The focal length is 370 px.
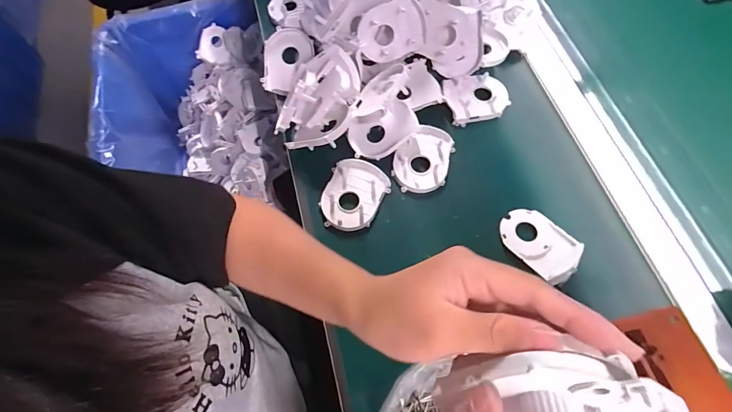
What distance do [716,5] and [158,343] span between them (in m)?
0.816

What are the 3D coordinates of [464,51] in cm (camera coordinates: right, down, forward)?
(12.3, -19.4, 46.4)

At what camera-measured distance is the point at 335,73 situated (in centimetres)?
44.5

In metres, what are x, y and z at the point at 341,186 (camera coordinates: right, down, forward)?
(-0.029, -0.024, 0.432)

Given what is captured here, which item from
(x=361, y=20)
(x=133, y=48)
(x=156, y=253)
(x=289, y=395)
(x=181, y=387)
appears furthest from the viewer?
(x=133, y=48)

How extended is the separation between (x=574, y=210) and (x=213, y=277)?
44.2cm

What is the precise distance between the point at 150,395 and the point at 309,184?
0.922 feet

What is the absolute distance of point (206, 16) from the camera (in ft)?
2.449

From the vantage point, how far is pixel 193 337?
0.258 m

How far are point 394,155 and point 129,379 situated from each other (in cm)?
33.1

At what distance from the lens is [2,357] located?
0.151m

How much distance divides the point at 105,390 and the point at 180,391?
5.5 centimetres

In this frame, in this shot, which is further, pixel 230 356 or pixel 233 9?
pixel 233 9

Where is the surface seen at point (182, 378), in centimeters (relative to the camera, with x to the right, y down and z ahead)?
(-12.1, 11.4, 24.3)

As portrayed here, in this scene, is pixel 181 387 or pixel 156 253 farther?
pixel 156 253

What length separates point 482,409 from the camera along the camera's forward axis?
6.89 inches

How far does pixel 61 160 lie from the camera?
22.0 centimetres

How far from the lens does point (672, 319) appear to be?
31.6cm

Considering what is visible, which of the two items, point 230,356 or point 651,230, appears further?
point 651,230

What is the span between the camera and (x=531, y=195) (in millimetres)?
470

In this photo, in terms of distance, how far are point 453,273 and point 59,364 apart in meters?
0.197

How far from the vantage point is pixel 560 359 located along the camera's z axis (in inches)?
7.08

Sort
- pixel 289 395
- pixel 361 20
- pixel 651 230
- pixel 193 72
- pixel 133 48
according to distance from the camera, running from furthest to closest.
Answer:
pixel 193 72, pixel 133 48, pixel 651 230, pixel 361 20, pixel 289 395
